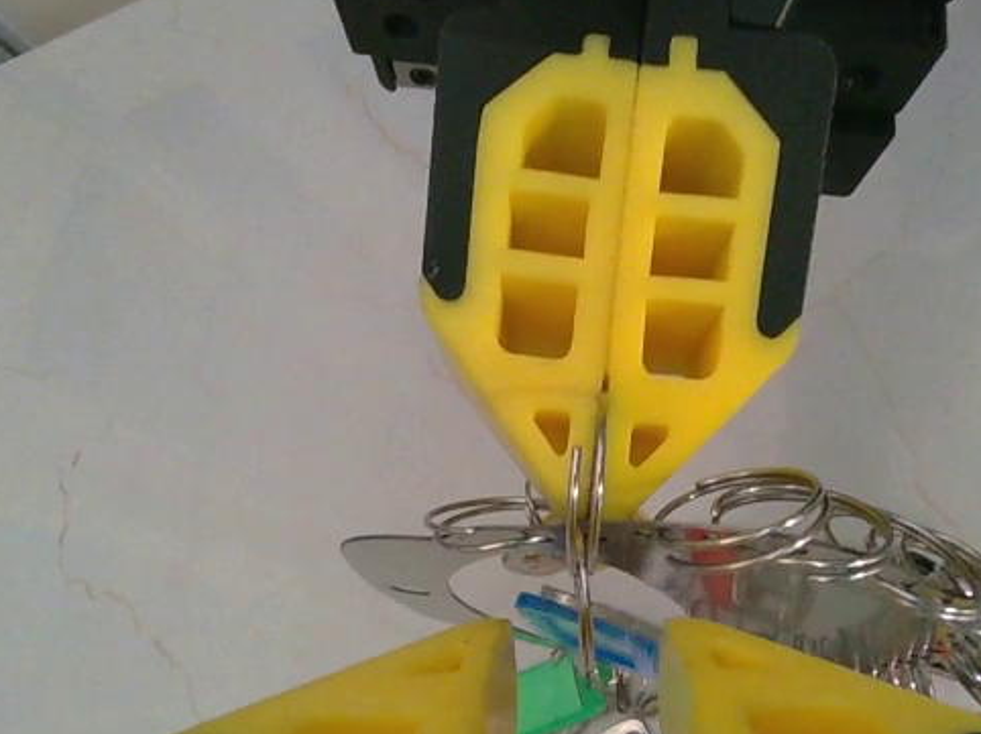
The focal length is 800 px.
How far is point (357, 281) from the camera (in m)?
0.39
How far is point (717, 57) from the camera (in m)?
0.10
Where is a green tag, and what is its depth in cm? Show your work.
Location: (558, 700)
Edge pixels: (541, 663), (564, 726)
Size in pixels = √((564 − 541)² + (726 − 663)²) = 67 px
True size ≈ 2.1 cm
Distance from the camera = focal length × true size ÷ size in pixels = 800 × 2.1 ÷ 67 = 25.1 cm
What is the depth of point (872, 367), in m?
0.28
